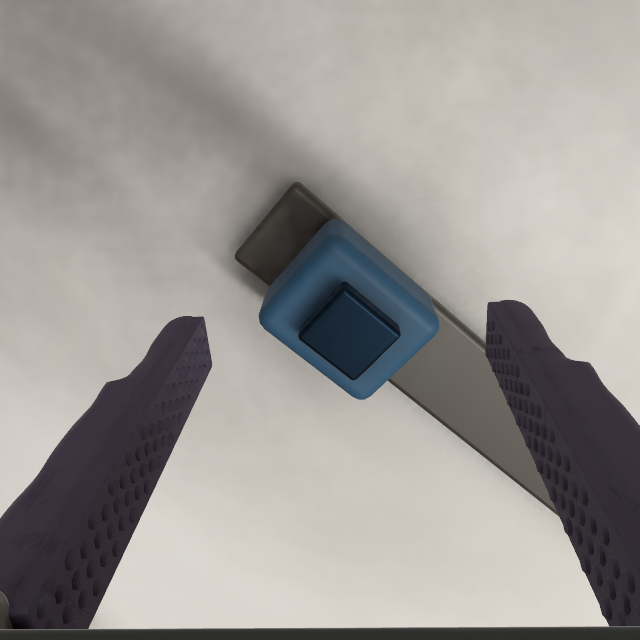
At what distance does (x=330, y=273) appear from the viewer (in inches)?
8.54

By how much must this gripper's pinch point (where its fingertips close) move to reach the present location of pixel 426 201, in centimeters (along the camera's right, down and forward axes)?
(4.0, -5.6, 8.4)

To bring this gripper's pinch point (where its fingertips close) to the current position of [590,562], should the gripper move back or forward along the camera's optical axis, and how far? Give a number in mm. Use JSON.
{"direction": "back", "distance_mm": 76}

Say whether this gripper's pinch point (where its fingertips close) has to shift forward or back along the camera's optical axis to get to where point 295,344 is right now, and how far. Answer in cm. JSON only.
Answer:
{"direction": "forward", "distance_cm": 6.2}

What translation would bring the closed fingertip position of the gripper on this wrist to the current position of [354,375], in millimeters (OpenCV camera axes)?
(6, 17, 56)

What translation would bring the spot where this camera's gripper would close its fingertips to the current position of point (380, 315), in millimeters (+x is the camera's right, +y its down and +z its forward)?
(15, -6, 47)

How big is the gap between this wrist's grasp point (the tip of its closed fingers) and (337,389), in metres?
0.13

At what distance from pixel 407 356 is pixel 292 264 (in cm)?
6.1

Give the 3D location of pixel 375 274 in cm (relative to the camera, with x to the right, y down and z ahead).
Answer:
(2.1, -1.7, 21.8)

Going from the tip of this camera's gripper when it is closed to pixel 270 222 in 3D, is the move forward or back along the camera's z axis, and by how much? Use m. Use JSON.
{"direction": "forward", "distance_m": 0.080}

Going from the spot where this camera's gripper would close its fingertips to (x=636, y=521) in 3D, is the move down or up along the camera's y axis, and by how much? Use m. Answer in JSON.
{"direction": "down", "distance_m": 0.025}

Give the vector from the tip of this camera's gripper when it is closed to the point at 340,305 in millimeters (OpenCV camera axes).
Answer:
(0, -10, 44)

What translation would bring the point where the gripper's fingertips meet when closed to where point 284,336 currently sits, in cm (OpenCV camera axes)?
(-2.1, 0.2, 6.1)

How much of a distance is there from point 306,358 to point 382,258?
5.2 centimetres

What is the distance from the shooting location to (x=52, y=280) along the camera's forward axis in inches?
10.76

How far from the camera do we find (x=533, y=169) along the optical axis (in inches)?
9.63

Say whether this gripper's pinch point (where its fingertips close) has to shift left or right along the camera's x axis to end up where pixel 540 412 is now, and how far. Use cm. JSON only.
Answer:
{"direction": "right", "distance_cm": 3.7}

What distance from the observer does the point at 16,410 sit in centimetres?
30.5

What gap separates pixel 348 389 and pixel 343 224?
68 mm

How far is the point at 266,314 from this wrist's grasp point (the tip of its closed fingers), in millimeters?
65
